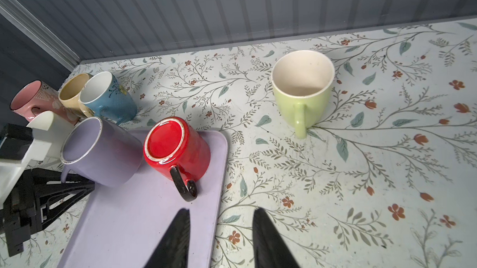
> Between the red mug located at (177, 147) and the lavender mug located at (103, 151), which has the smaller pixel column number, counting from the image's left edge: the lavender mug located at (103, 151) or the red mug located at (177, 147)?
the lavender mug
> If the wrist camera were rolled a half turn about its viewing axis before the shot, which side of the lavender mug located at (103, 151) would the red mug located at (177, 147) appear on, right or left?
left
